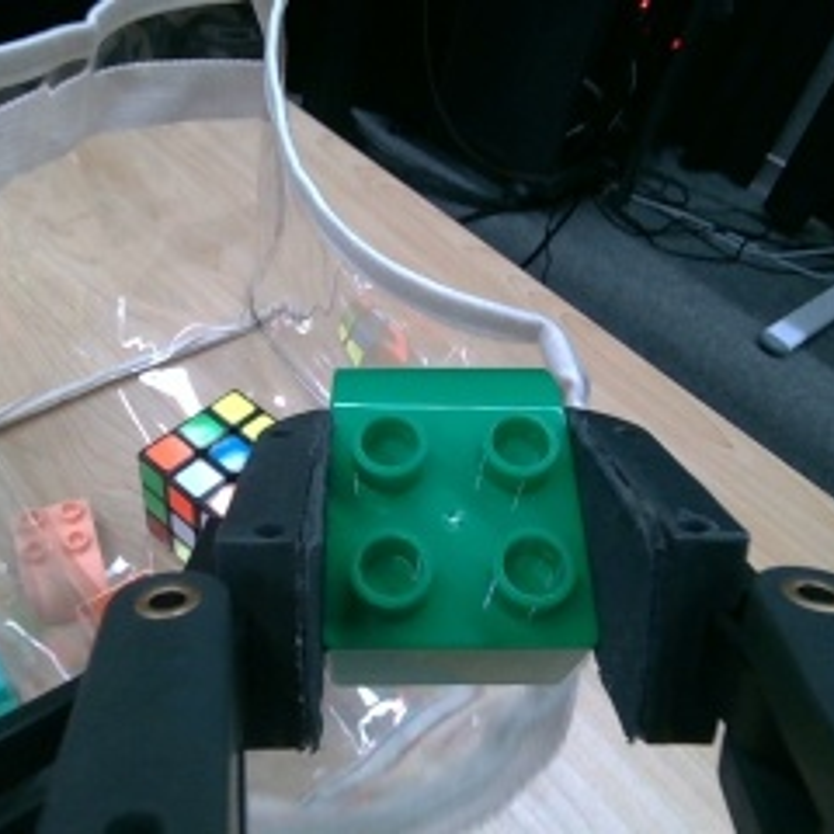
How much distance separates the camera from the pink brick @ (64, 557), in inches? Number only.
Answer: 12
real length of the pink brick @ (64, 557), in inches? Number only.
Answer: 2
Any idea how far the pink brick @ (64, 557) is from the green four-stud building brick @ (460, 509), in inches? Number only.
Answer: 10
